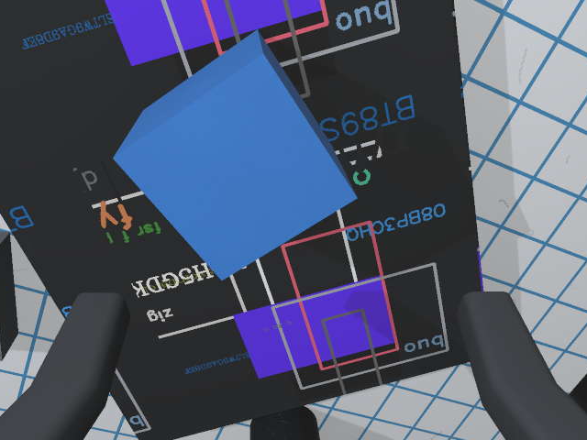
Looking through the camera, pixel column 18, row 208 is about 5.6 inches away.
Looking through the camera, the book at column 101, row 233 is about 5.8 inches away.
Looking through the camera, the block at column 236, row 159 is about 4.1 inches away.
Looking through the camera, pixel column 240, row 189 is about 4.2 inches away.
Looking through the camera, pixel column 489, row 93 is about 6.2 inches away.
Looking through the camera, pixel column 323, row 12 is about 5.0 inches away.
